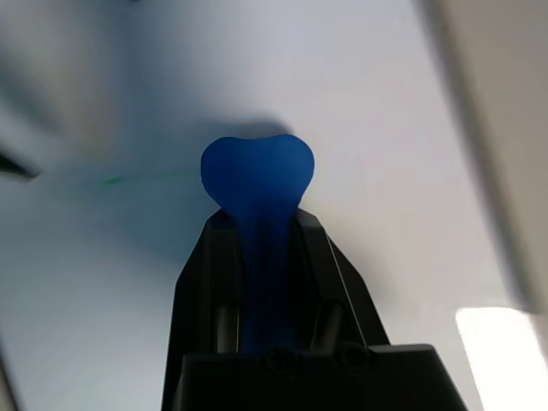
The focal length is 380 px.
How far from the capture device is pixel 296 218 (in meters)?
0.120

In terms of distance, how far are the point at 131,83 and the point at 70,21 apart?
3.6 centimetres

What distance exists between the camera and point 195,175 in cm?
15.7

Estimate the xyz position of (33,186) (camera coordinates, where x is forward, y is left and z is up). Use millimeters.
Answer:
(161, 107, 8)

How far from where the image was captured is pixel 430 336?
0.162 m

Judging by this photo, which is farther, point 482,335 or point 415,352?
point 482,335

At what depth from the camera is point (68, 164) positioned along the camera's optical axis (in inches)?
6.26

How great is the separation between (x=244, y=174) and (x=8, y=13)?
12.8 centimetres

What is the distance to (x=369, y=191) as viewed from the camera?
153mm

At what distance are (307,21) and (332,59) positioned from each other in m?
0.017

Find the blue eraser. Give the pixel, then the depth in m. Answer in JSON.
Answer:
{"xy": [256, 172], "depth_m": 0.122}

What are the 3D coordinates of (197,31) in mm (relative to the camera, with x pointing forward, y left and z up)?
(147, 31, 70)

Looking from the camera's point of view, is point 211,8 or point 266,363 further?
point 211,8

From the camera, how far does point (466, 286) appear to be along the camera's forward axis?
159 millimetres

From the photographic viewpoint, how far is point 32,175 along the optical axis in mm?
161

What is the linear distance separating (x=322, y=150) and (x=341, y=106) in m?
0.019

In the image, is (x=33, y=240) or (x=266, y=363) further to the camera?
(x=33, y=240)

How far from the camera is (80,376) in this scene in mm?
172
